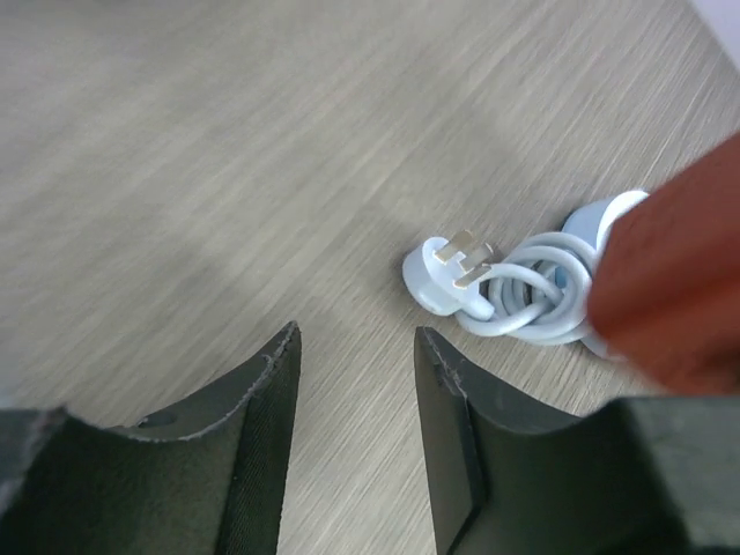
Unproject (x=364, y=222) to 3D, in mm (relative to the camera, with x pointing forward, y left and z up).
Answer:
(226, 3, 28)

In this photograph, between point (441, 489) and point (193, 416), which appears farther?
point (441, 489)

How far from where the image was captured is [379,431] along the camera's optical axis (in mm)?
213

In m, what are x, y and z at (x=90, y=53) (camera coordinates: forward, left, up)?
(0.187, 0.117, 0.094)

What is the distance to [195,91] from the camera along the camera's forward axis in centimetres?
20.2

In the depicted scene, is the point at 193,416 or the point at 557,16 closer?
the point at 193,416

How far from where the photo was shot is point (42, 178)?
174mm

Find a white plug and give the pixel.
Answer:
(445, 272)

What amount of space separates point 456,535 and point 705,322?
70 millimetres

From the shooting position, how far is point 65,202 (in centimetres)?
17.6

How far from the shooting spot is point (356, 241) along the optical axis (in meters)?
0.223

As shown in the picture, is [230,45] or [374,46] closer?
[230,45]

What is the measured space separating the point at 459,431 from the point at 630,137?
1.041 ft

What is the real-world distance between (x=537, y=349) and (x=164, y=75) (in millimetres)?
234

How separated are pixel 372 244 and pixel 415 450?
10.2cm

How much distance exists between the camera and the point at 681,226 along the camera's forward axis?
103 mm

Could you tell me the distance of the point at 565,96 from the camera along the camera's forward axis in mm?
298

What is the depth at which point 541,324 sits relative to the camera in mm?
224
